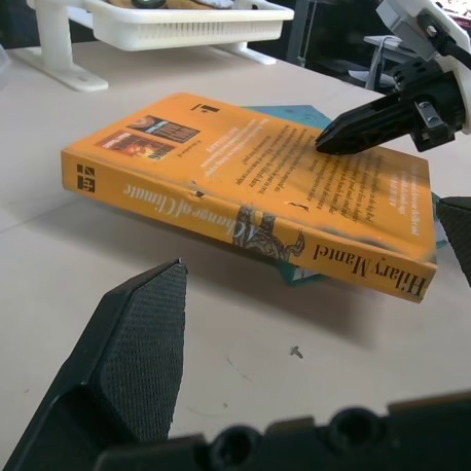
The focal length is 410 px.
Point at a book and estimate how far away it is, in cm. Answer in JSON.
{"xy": [236, 175], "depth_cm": 26.4}
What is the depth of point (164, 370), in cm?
8.3
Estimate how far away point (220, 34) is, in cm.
61.7
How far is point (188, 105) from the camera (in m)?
0.35
